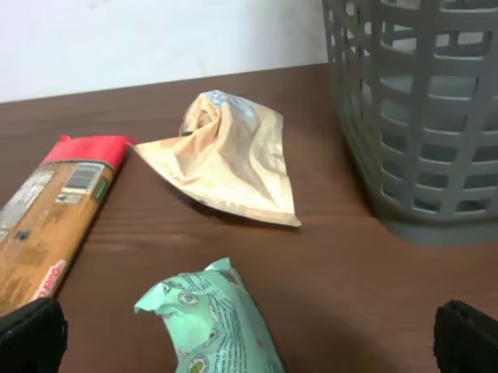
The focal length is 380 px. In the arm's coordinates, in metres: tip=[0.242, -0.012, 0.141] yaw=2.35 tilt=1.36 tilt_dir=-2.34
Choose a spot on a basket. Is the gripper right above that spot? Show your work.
Basket: at (476, 102)
Where the gripper would land: below the image
Error right in the image ≈ 0.121 m
Error up in the image ≈ 0.134 m
Image right, in the arm's axes = (cos(yaw), sin(yaw)) = (cos(2.35), sin(2.35)) = (-0.703, 0.711)
Image up, in the arm's axes = (-sin(yaw), cos(yaw)) = (-0.711, -0.703)
Move = error right · image right + error up · image up = 0.121 · (-0.703, 0.711) + 0.134 · (-0.711, -0.703) = (-0.180, -0.008) m
New position = tip + move = (0.242, -0.012) + (-0.180, -0.008) = (0.062, -0.020) m
Distance to move = √((-0.180)² + (-0.008)²) = 0.180 m
Lined up (within 0.02 m)? 0.180 ≥ 0.02, so no
